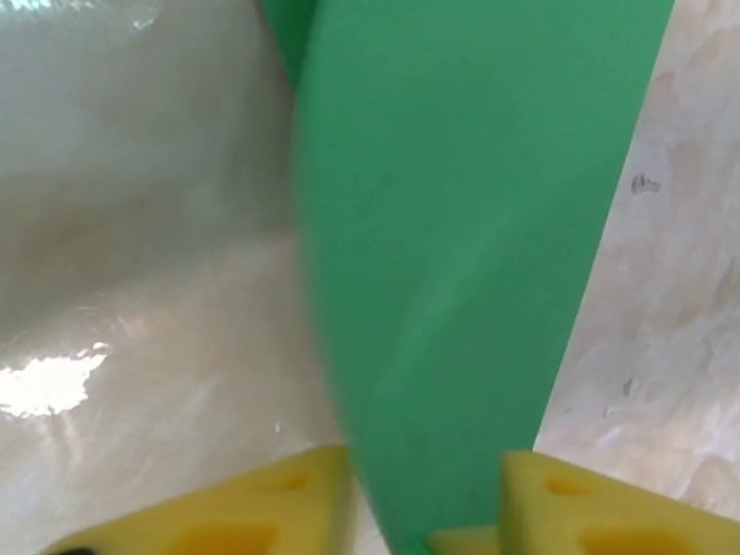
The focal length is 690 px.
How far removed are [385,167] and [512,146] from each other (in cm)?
3.1

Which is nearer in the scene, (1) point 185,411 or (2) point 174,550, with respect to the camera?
(2) point 174,550

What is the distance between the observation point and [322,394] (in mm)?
148

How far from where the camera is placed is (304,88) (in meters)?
0.114

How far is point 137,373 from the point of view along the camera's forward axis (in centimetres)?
12.2

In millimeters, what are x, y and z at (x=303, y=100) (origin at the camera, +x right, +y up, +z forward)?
(-11, 29, 114)

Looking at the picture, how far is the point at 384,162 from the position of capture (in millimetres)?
120

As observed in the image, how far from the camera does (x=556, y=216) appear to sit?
0.150 meters

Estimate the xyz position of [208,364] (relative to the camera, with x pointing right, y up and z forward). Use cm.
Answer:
(-2.9, -1.6, 13.0)

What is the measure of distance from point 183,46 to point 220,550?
72mm

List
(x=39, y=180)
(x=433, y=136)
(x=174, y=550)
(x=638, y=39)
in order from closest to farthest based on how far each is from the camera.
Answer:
(x=174, y=550) → (x=39, y=180) → (x=433, y=136) → (x=638, y=39)

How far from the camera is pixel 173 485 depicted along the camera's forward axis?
0.135 meters

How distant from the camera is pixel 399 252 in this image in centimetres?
12.6

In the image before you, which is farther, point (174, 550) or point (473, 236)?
point (473, 236)

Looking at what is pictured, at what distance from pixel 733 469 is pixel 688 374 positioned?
0.094m

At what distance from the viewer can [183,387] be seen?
0.128 metres

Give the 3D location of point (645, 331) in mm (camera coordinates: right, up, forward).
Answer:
(88, -17, 215)

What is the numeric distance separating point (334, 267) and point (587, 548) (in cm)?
6.4

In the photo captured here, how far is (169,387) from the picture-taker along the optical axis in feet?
0.416

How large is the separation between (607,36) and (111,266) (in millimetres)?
110

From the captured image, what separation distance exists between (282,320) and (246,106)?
4.2cm

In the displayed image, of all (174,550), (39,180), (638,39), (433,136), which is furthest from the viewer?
(638,39)

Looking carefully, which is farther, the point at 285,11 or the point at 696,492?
the point at 696,492
